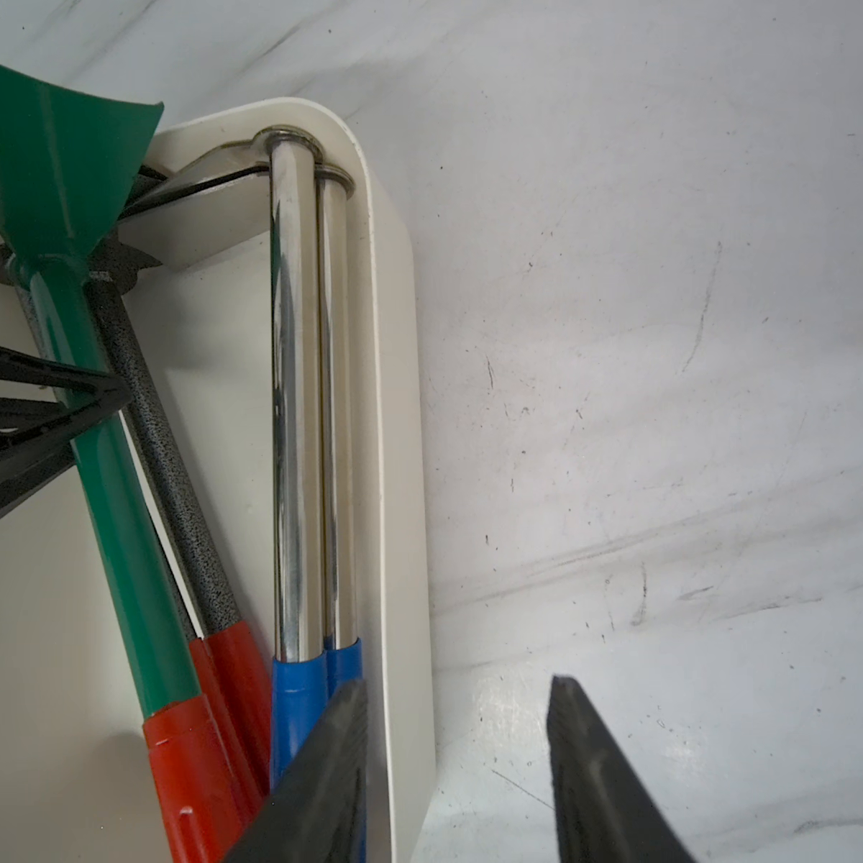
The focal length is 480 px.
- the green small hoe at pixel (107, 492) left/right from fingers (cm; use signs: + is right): -16.3
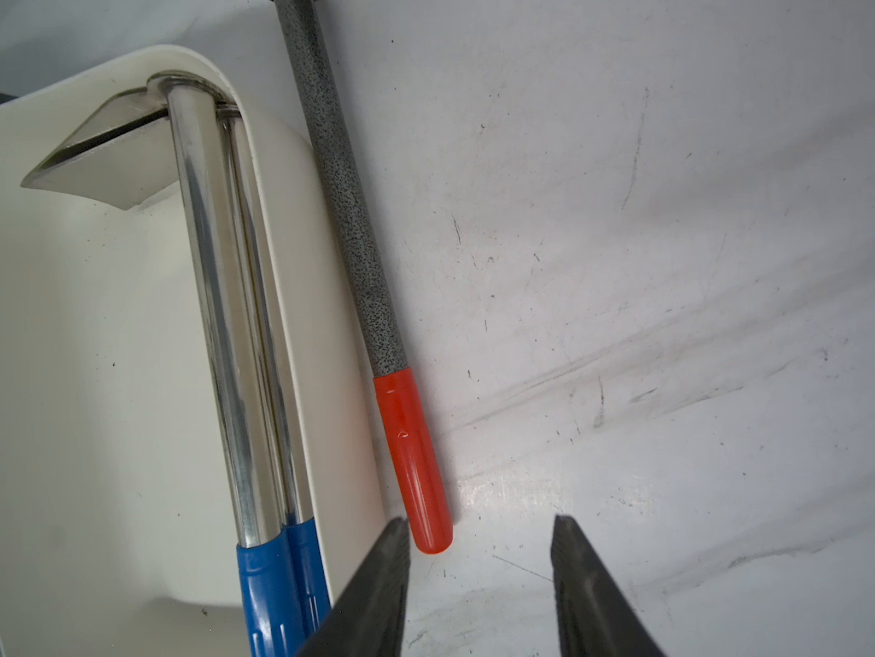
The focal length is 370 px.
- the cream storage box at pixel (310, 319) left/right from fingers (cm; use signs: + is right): -9.1
